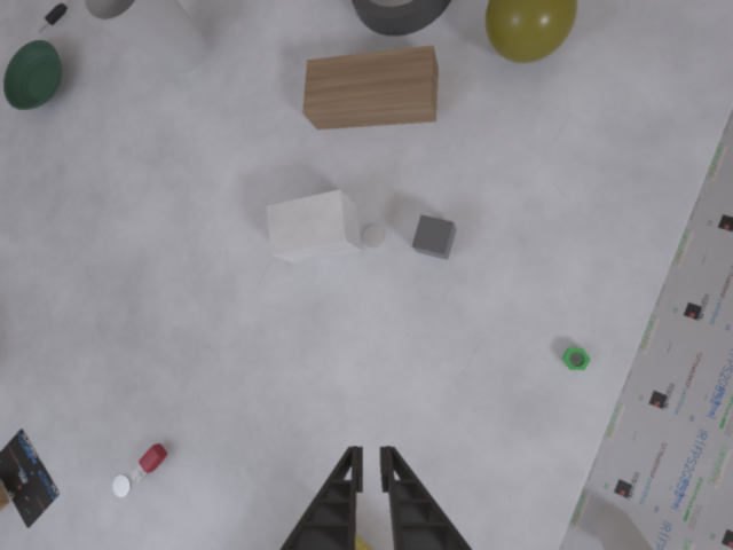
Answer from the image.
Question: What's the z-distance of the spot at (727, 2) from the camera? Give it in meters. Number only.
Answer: 0.332

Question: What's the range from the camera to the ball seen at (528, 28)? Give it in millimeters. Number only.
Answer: 317

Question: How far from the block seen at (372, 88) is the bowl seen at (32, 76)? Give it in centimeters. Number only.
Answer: 44.2

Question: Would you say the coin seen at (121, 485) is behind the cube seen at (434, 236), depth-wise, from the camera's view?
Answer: Yes

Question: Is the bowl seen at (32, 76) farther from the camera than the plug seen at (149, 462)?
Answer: Yes

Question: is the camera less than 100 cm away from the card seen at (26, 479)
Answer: Yes

